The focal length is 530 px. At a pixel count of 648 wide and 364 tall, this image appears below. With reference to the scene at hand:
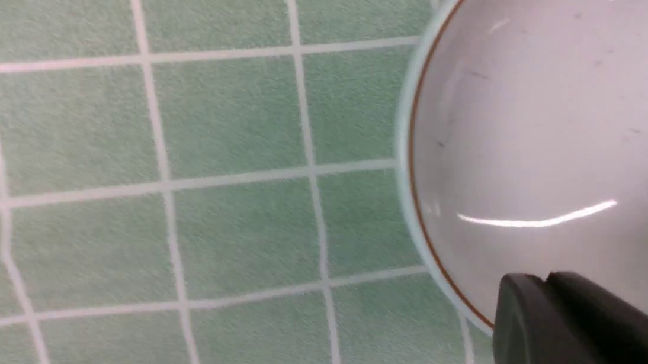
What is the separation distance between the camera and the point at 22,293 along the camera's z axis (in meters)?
0.175

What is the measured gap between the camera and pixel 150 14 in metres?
0.169

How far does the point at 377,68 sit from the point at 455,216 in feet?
0.205

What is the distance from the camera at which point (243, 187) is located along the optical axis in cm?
18.3

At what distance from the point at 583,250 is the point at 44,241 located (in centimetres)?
19.7

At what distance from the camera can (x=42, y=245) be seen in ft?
0.571

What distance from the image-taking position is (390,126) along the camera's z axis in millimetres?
190

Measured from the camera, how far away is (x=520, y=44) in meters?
0.194

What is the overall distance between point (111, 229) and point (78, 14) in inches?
2.68

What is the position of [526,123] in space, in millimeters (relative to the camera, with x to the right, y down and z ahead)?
(76, -22, 199)

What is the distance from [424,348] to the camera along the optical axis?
0.205 m

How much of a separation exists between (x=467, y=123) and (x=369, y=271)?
0.214 ft

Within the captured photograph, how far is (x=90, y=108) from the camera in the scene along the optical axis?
6.70 inches

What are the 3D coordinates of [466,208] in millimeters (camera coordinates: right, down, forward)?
(53, 10, 200)

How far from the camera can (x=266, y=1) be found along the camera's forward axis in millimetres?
175

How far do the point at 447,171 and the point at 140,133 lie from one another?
0.108 m

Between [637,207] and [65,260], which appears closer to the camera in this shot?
[65,260]

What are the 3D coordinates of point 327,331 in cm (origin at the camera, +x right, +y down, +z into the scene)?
(0.1, 5.5, 19.7)

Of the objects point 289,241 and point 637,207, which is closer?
point 289,241

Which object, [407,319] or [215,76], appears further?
[407,319]

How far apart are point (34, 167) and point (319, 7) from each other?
104 mm
